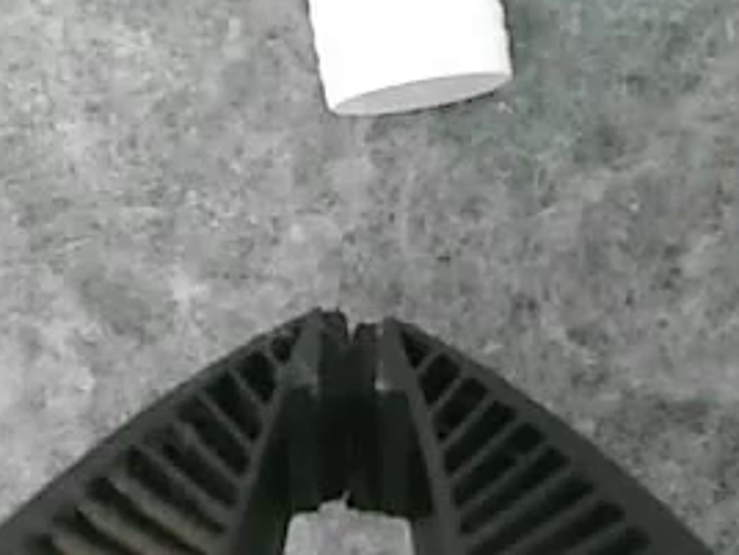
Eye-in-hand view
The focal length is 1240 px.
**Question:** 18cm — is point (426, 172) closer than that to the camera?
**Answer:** yes

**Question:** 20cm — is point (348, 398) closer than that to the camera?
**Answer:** yes

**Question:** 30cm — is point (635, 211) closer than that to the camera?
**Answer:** yes

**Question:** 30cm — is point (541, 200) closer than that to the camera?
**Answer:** yes

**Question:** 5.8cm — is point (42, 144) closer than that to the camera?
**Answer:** no

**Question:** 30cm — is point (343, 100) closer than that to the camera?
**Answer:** yes

